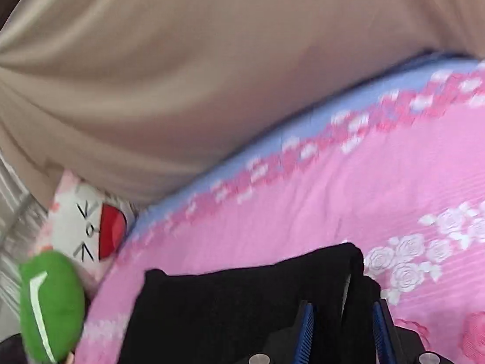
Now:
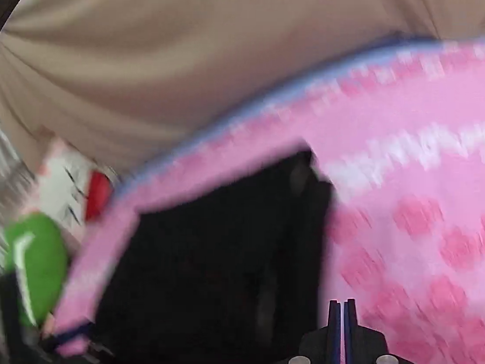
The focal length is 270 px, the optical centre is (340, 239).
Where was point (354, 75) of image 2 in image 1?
[384, 104]
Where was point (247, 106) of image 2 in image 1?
[266, 138]
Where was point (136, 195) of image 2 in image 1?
[152, 236]
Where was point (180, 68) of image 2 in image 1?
[186, 100]
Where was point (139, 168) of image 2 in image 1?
[155, 202]
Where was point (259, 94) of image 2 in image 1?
[278, 125]
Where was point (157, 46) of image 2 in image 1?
[158, 76]
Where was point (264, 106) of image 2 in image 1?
[285, 141]
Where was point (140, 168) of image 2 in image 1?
[156, 202]
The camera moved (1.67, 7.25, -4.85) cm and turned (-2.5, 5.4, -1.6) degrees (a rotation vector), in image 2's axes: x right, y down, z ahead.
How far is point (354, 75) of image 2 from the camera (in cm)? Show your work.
Match in image 1: (384, 104)
Lens distortion: too large to triangulate
Depth ≈ 45.6 cm
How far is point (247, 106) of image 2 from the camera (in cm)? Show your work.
Match in image 1: (266, 138)
Lens distortion: too large to triangulate
Depth ≈ 58.0 cm
